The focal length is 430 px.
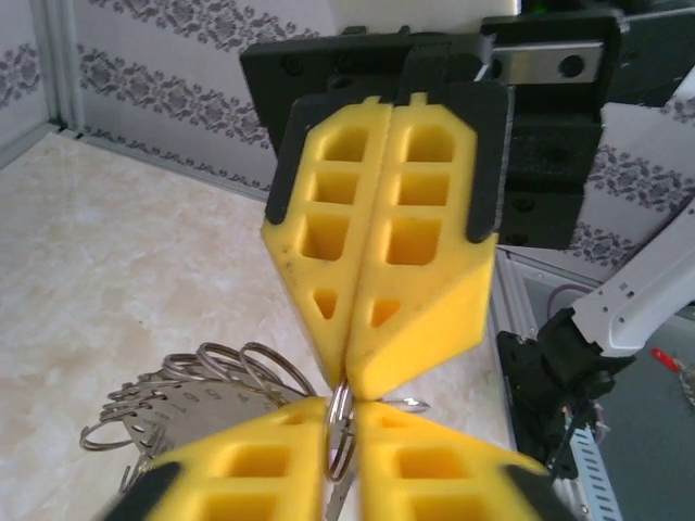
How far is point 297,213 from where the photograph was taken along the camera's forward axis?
9.6cm

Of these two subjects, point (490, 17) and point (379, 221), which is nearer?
point (379, 221)

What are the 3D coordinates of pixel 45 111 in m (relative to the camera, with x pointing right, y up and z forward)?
(-0.468, 0.242, 0.669)

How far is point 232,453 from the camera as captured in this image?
7.1 cm

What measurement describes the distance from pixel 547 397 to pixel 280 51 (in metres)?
0.518

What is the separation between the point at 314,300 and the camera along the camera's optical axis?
3.43 inches

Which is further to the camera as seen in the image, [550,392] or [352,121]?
[550,392]

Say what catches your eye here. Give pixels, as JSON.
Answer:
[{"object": "thin grey metal keyring", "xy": [339, 424]}]

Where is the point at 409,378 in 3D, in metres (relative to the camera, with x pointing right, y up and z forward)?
(0.015, -0.025, 0.092)

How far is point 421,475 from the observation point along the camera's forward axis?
7.2cm

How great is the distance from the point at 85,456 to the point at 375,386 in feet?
1.244

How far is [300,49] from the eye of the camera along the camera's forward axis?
0.119m

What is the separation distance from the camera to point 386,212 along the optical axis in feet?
0.294

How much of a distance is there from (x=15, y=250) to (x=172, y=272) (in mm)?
169

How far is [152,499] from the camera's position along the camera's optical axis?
0.055 m

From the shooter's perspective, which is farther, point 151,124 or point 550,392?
point 151,124

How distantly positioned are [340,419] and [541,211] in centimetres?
9.2

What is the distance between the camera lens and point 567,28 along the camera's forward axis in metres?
0.108
